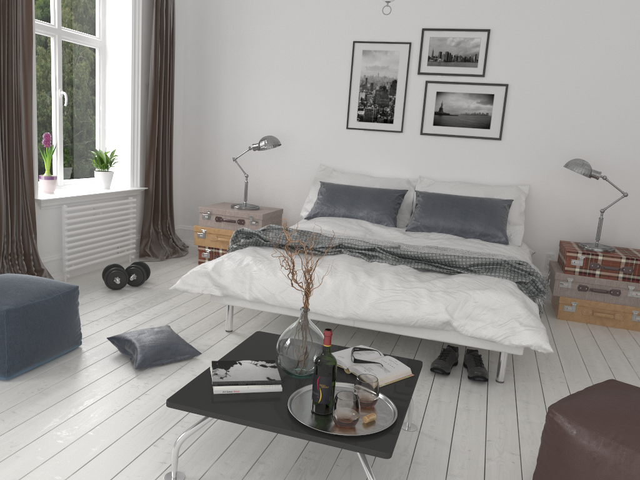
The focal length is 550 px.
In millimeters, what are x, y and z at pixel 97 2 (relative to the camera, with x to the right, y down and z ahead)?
(-1988, -2122, 4946)

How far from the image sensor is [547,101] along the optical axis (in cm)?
479

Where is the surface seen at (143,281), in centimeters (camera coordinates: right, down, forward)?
(-140, 33, 439)

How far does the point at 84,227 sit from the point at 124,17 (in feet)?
6.32

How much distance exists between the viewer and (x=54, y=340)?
2862mm

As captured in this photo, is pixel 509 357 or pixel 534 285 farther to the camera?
pixel 509 357

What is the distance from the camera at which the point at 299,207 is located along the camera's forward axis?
18.4ft

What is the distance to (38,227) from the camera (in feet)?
13.6

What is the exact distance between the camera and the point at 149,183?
529 cm

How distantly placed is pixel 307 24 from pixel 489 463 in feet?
14.2

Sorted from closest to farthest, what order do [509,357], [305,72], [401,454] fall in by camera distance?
1. [401,454]
2. [509,357]
3. [305,72]

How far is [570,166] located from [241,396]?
3.40 m

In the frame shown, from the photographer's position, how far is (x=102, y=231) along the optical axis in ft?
15.4

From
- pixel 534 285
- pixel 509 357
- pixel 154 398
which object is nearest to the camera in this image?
pixel 154 398

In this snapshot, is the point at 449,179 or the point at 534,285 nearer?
the point at 534,285

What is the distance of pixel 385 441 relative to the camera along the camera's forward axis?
181cm

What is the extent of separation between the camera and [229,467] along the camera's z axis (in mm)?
2134

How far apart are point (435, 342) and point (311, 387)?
1.70m

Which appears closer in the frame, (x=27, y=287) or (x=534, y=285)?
(x=27, y=287)

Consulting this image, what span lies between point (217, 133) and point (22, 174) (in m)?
2.27

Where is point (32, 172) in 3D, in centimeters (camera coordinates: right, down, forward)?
(-203, -47, 391)

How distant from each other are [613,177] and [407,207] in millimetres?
1750

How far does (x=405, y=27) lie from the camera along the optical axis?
16.6 feet
